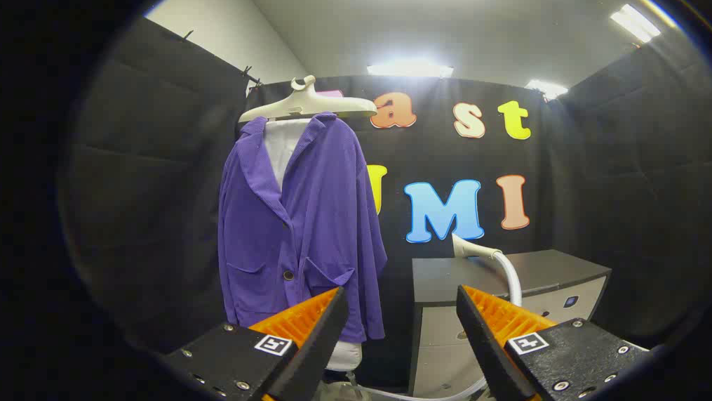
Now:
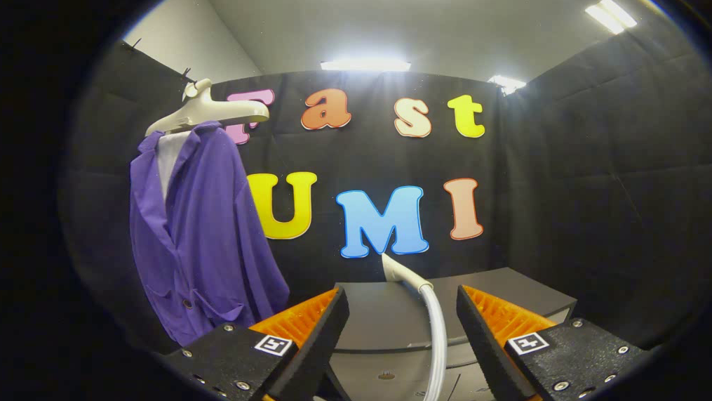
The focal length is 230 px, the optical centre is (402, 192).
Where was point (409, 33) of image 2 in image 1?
[450, 38]
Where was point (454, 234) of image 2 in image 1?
[504, 224]
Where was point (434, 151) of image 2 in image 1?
[488, 150]
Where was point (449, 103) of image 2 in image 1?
[499, 108]
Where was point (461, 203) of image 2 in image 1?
[511, 197]
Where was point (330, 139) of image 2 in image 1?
[397, 137]
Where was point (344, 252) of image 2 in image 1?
[409, 237]
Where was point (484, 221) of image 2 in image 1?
[530, 213]
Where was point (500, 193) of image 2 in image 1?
[544, 188]
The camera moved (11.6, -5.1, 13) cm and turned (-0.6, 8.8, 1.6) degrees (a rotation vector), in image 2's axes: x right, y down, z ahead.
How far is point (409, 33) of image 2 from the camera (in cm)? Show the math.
In image 1: (450, 38)
Lens distortion: too large to triangulate
Depth ≈ 213.4 cm
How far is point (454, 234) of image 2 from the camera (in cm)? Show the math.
In image 1: (504, 224)
Lens distortion: too large to triangulate
Depth ≈ 94.9 cm
